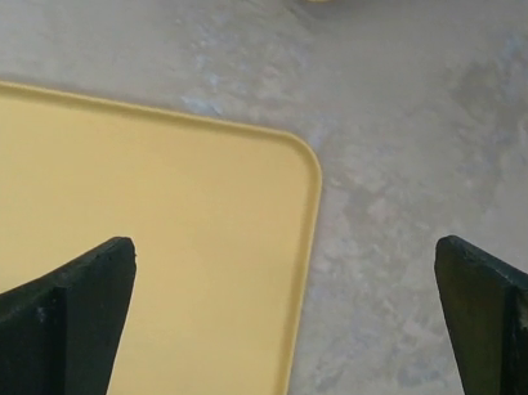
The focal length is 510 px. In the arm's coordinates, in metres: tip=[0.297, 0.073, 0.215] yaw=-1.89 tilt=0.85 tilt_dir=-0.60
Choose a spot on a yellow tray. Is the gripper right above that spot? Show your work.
Yellow tray: pixel (0, 179)
Spot straight below the gripper: (198, 191)
Error right in the picture ≈ -0.120 m
Error up in the picture ≈ 0.012 m
Picture right, in the arm's axes = (cos(yaw), sin(yaw)) = (cos(-1.89), sin(-1.89)) = (-0.314, -0.949)
Picture up, in the arm's axes = (-sin(yaw), cos(yaw)) = (0.949, -0.314)
Move = error right × picture right + error up × picture up = -0.120 × (-0.314, -0.949) + 0.012 × (0.949, -0.314) = (0.049, 0.110) m
Goal = tip + move = (0.297, 0.073) + (0.049, 0.110) = (0.346, 0.183) m
Distance to move = √(0.049² + 0.110²) = 0.120 m
Lined up (within 0.02 m)? 0.120 ≥ 0.02, so no
